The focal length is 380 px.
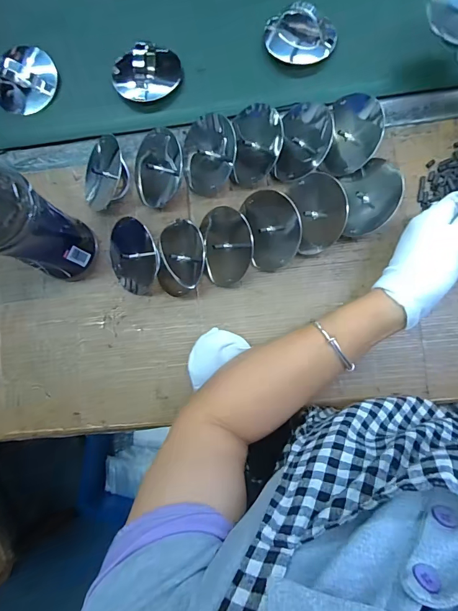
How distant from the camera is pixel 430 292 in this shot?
32.9cm

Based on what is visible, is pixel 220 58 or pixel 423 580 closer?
pixel 423 580

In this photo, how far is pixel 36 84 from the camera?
45.6 centimetres

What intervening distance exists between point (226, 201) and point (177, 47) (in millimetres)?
208

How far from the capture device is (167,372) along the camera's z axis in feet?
1.416

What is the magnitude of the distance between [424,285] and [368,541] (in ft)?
0.703

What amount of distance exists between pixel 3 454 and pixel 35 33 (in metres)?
0.836

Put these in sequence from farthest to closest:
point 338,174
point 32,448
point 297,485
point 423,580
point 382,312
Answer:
1. point 32,448
2. point 338,174
3. point 382,312
4. point 297,485
5. point 423,580

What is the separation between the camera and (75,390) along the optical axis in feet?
1.453

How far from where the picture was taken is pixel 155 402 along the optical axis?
429mm

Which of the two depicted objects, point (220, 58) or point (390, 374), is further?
point (220, 58)

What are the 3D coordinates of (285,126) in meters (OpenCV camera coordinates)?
(0.062, -0.197, 0.418)

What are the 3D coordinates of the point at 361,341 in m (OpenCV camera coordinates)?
(0.120, 0.032, 0.342)

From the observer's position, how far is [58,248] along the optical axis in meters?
0.367

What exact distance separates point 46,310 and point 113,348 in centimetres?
9.3

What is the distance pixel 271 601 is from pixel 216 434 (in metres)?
0.149

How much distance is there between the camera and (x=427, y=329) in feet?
1.353

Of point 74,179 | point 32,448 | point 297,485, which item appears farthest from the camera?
point 32,448

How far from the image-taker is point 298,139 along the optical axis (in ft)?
1.363

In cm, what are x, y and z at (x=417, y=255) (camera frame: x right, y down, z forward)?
(17.2, -4.6, 34.4)

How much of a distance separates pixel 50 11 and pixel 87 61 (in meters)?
0.092

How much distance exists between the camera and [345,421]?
1.018ft

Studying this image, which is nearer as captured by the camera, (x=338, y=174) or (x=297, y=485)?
(x=297, y=485)
